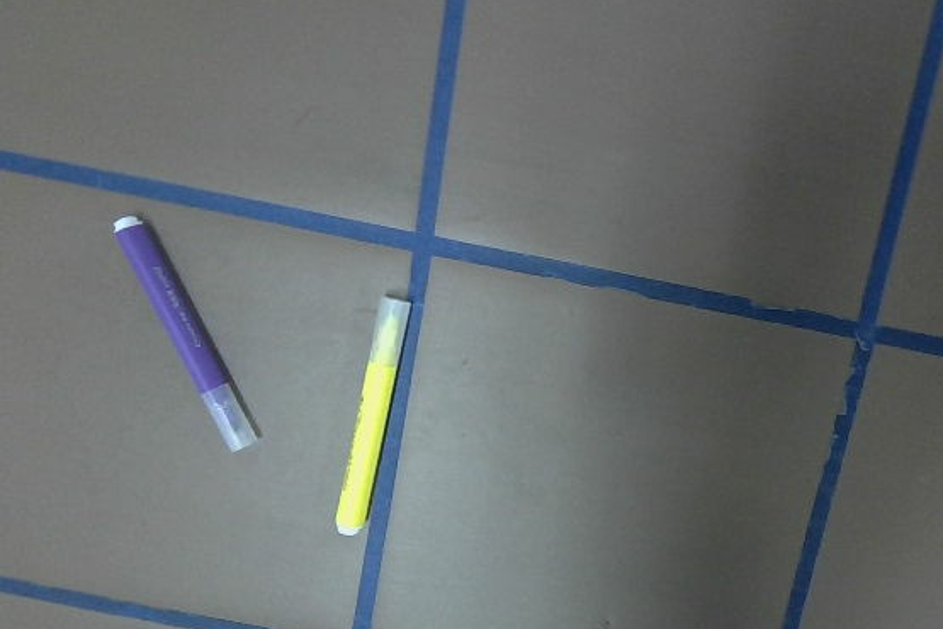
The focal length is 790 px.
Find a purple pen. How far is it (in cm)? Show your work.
Pixel: (157, 274)
Edges: (125, 217), (247, 445)
Apparent size = sqrt((247 - 125)^2 + (445 - 217)^2) = 259 px
Actual size: about 13.3 cm
Depth = focal length * actual size / apparent size = 790 * 13.3 / 259 = 40.6 cm
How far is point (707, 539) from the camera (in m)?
0.444
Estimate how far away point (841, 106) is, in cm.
39.8
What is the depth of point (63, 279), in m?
0.415
